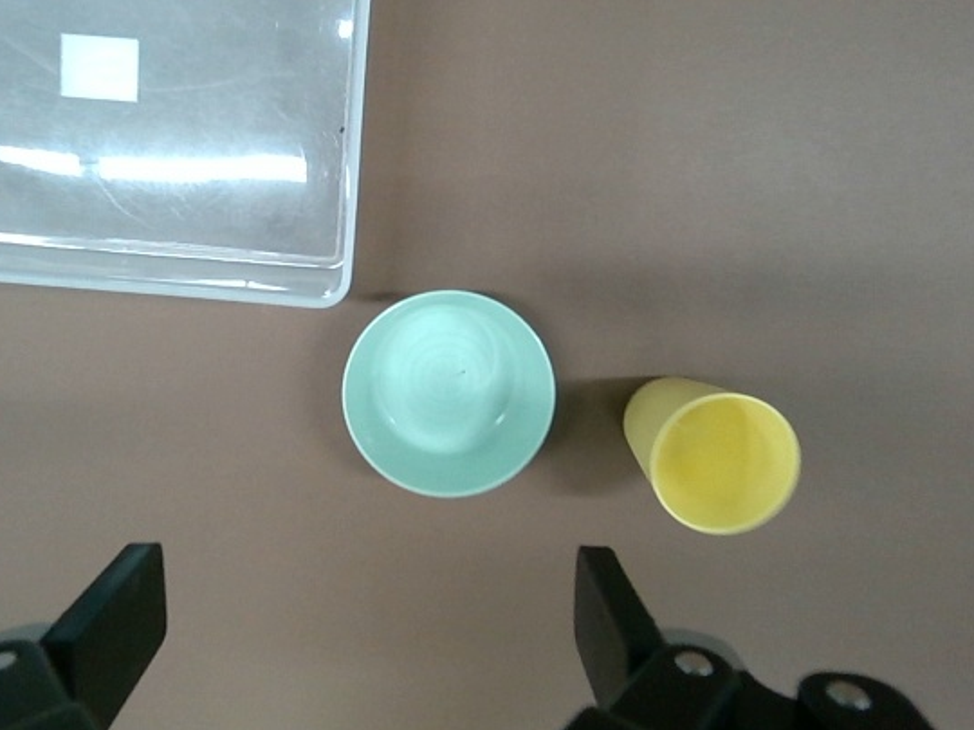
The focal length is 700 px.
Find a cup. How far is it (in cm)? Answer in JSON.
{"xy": [718, 451], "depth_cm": 42.0}
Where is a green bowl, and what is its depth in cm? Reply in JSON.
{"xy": [450, 383], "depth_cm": 43.7}
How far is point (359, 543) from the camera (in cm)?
45.2
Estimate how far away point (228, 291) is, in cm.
33.8
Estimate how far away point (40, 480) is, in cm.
44.4
